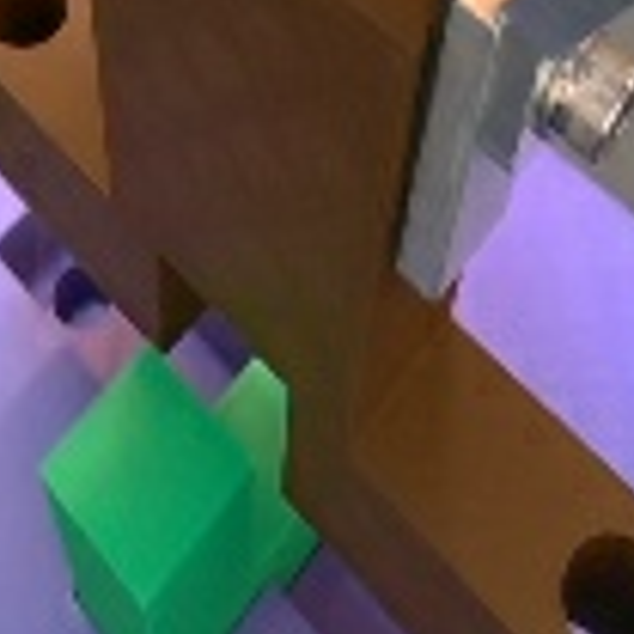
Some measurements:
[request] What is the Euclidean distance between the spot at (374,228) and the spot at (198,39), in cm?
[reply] Around 3.5 centimetres.
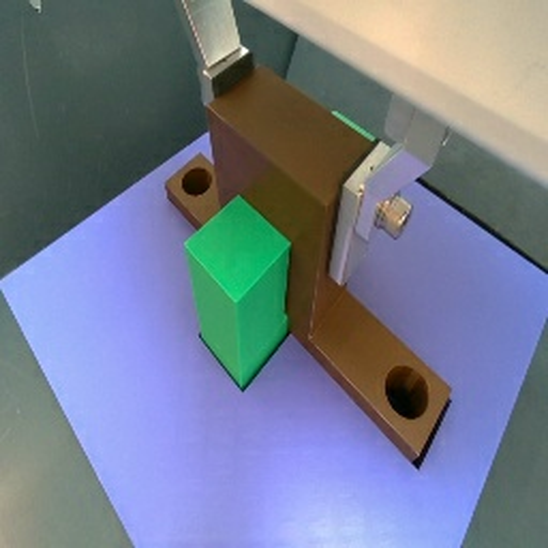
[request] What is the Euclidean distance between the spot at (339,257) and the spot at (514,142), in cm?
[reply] Around 6.7 centimetres.
